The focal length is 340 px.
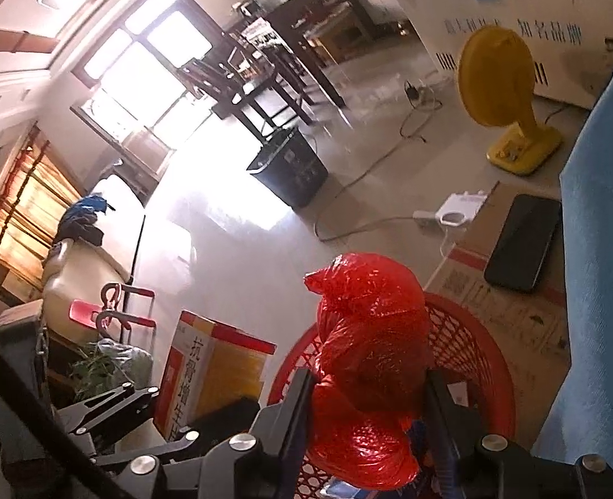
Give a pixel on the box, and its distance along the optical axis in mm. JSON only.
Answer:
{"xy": [203, 368], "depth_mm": 169}

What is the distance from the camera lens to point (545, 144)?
0.831 meters

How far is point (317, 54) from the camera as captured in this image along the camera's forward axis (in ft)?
9.313

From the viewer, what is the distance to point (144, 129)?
4168mm

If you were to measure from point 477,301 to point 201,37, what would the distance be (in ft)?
16.896

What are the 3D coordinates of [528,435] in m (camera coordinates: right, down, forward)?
(0.208, 0.176, 0.241)

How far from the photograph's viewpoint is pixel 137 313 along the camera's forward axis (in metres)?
2.349

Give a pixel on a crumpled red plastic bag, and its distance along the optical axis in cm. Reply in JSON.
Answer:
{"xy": [373, 357], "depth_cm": 10.2}

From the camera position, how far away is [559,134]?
82.2cm

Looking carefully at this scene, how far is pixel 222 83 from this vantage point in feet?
7.615

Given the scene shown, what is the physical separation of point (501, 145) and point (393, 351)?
109.6 centimetres

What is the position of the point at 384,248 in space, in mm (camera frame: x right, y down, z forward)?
(254, -6, 1102)

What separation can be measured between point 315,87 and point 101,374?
8.141 feet

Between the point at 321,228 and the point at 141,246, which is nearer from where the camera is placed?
the point at 321,228

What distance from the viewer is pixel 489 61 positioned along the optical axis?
2.406 feet

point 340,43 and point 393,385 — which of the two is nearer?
point 393,385

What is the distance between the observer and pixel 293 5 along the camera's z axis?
1635 millimetres

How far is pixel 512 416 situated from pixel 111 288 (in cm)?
266.3

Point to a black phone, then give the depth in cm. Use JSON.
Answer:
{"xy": [526, 243], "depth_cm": 35.3}

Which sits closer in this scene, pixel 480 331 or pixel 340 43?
pixel 480 331
